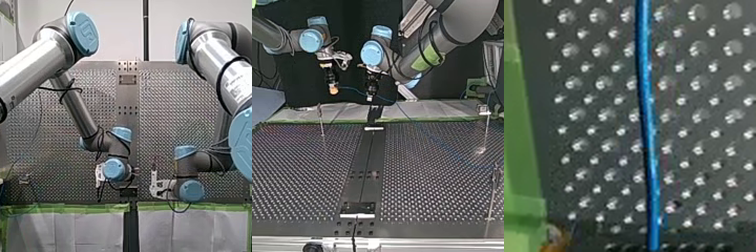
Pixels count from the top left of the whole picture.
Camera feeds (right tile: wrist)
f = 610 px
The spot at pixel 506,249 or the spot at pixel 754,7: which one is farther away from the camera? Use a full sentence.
Of the spot at pixel 506,249 and the spot at pixel 754,7, the camera is farther from the spot at pixel 506,249.
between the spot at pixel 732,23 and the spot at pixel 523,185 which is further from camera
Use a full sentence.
Out of the spot at pixel 732,23 and the spot at pixel 523,185, the one further from the camera is the spot at pixel 523,185.
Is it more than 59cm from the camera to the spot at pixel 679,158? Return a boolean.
False
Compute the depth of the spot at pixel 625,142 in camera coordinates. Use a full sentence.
As far as I can tell, the spot at pixel 625,142 is 39.0cm from the camera.
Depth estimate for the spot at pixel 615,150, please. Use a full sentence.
The distance between the lens and the spot at pixel 615,150 is 39.4cm.
